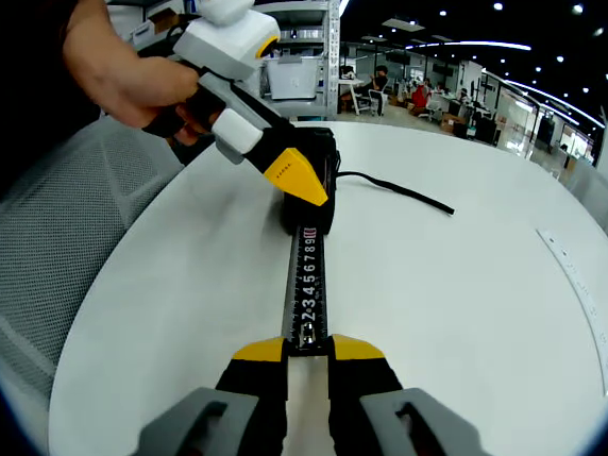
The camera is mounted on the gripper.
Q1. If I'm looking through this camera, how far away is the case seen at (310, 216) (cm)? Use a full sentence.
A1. The estimated depth of the case seen at (310, 216) from the camera is 19.0 centimetres.

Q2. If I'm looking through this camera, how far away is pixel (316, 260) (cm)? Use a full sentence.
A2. The estimated depth of pixel (316, 260) from the camera is 16.2 centimetres.

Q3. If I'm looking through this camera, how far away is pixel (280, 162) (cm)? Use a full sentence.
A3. The estimated depth of pixel (280, 162) from the camera is 15.0 centimetres.

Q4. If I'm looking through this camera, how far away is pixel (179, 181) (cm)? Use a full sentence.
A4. The estimated depth of pixel (179, 181) from the camera is 31.5 centimetres.

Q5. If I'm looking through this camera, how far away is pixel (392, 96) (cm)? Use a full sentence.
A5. The estimated depth of pixel (392, 96) from the camera is 460.3 centimetres.

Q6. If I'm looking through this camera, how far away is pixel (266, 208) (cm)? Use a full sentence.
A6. The estimated depth of pixel (266, 208) from the camera is 24.3 centimetres.

